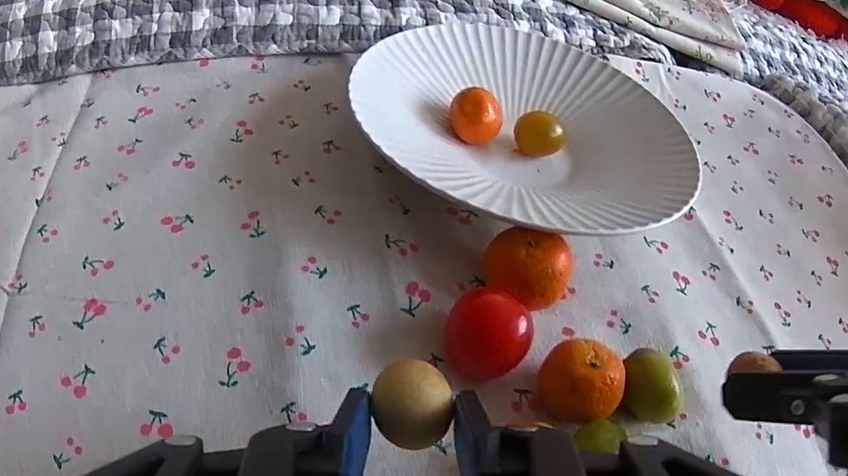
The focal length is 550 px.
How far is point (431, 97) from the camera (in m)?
0.338
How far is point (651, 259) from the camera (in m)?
0.295
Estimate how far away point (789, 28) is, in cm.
54.1
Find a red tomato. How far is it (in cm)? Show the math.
Location: (488, 328)
Edges: (465, 378), (507, 294)
Apparent span = sqrt((507 - 465)^2 + (378 - 294)^2) = 94 px
Real span ≈ 3.9 cm
Distance from the camera = focal length * real span / apparent span = 550 * 3.9 / 94 = 22.8 cm
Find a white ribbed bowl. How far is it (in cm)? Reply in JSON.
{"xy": [628, 163], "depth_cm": 32.0}
